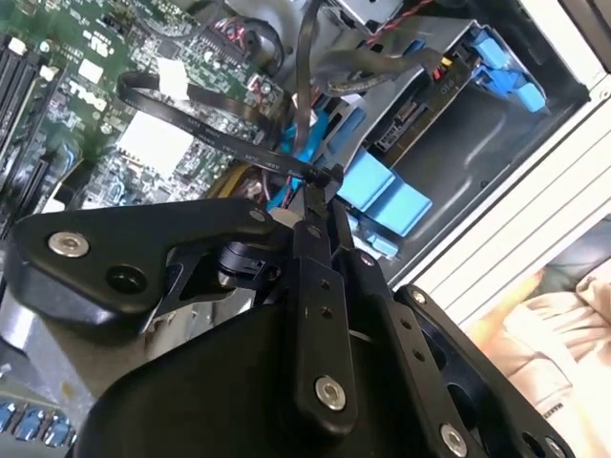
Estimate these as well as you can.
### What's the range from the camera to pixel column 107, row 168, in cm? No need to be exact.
31 cm.

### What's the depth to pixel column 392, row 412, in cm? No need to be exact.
It's 7 cm away.

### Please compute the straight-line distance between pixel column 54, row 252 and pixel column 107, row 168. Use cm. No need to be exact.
It's about 27 cm.

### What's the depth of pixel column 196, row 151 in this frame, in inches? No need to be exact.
Depth: 12 in.

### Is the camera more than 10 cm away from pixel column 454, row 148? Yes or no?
Yes

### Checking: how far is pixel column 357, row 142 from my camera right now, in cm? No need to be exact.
Somewhere near 19 cm.

